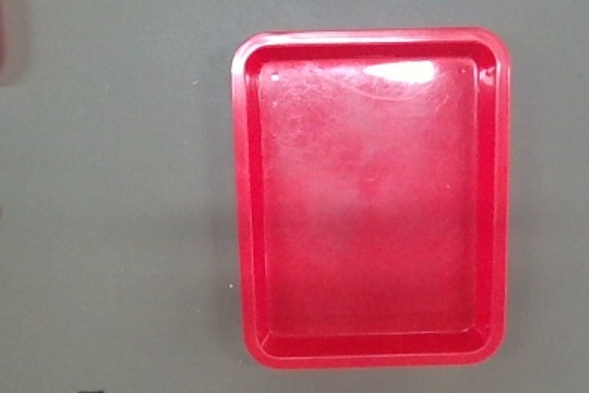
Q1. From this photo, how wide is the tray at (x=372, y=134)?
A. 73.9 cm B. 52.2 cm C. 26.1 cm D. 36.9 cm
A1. C

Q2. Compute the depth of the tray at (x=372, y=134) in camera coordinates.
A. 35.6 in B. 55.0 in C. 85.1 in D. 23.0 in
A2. D

